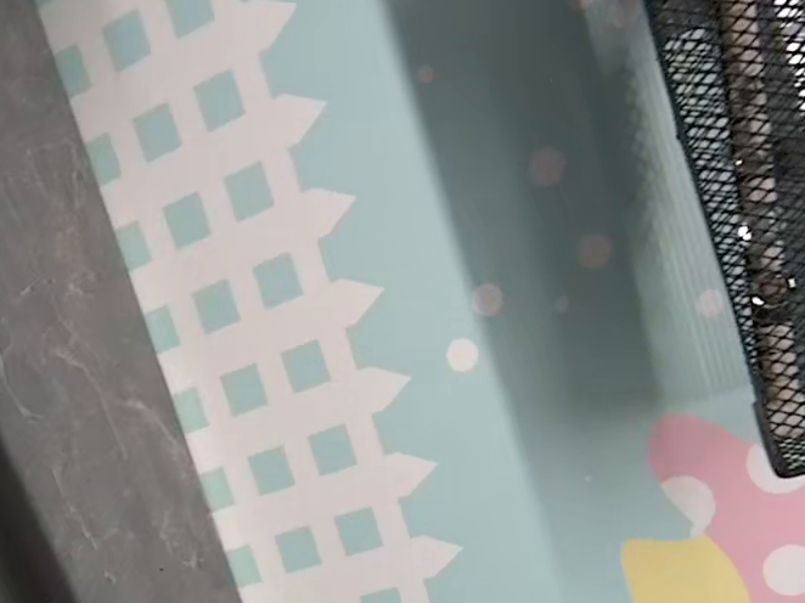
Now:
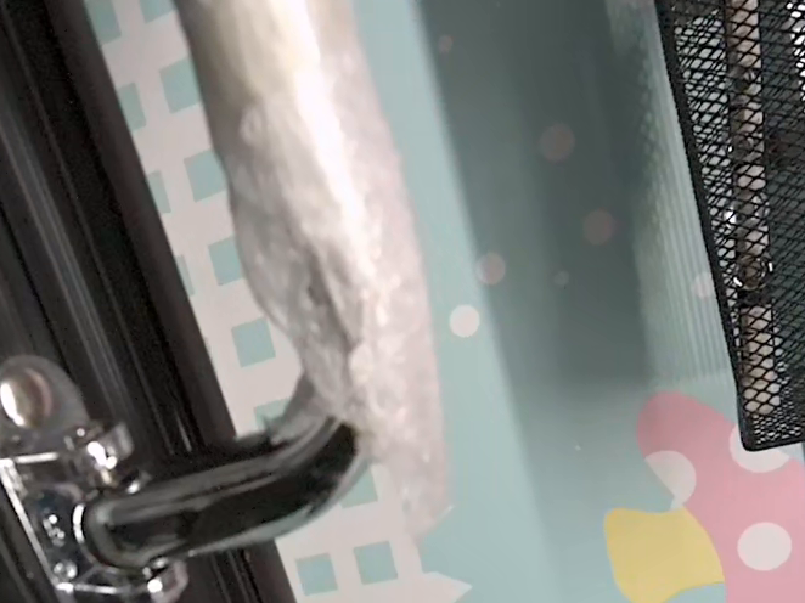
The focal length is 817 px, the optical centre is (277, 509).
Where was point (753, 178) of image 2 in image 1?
[766, 191]
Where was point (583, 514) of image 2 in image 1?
[598, 547]
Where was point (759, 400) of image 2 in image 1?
[789, 424]
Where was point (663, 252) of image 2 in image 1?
[664, 271]
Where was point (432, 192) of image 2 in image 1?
[421, 226]
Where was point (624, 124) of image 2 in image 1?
[615, 145]
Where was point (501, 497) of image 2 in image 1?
[512, 535]
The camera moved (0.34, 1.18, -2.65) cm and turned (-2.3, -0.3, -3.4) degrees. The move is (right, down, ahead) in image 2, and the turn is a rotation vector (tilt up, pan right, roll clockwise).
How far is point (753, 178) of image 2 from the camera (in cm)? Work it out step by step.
Match in image 1: (766, 191)
Lens distortion: small, but non-square pixels can throw off triangulation
Estimated depth ≈ 37.0 cm
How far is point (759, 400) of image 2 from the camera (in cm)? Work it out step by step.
Match in image 1: (789, 424)
Lens distortion: small, but non-square pixels can throw off triangulation
Estimated depth ≈ 39.3 cm
